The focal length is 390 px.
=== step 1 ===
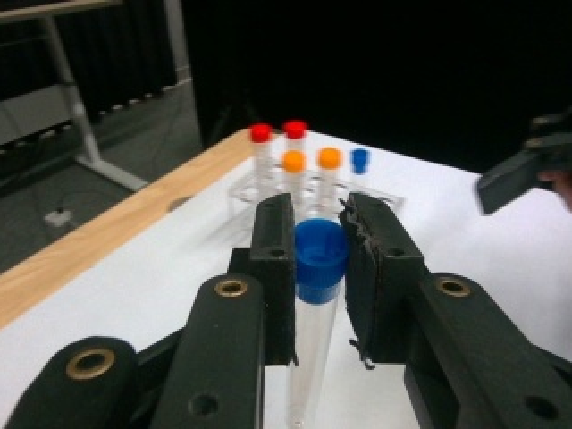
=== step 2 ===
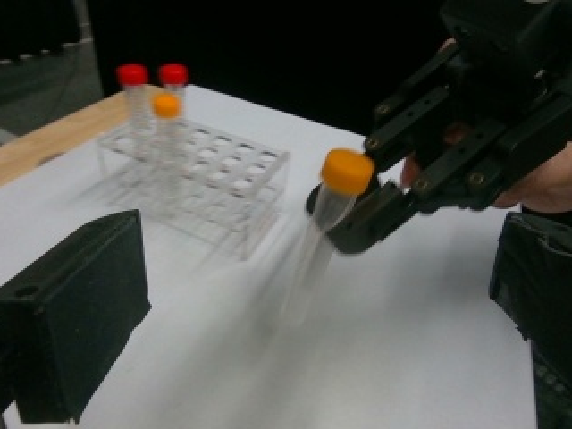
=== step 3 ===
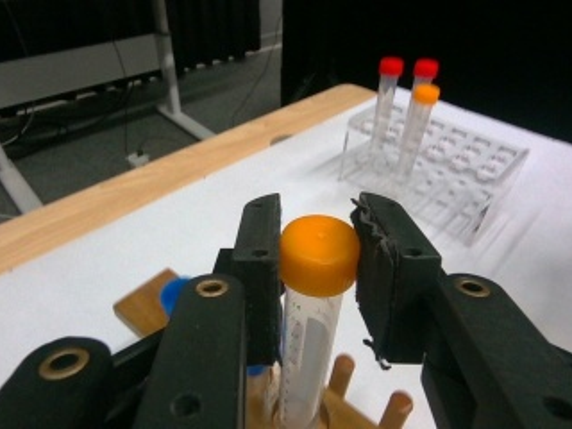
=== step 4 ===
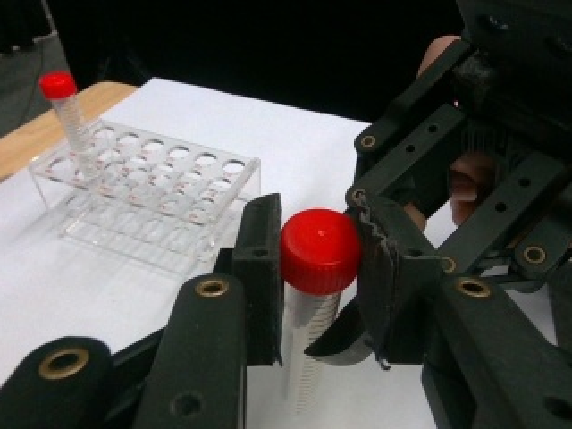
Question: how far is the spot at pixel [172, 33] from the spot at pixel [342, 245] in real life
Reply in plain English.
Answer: About 1211 millimeters.

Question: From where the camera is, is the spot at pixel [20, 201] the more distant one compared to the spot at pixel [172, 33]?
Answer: no

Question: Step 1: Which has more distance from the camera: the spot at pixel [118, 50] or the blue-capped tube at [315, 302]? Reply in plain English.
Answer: The spot at pixel [118, 50] is the farther one.

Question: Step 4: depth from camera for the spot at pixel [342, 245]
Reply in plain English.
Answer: Roughly 85 millimeters from the viewpoint.

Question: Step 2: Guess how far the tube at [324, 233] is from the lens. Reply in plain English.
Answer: It's about 186 millimeters away.

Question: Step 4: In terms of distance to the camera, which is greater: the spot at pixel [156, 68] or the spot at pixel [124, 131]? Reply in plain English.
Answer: The spot at pixel [156, 68], I'd say.

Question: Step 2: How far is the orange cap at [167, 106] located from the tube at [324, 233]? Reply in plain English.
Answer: approx 184 millimeters

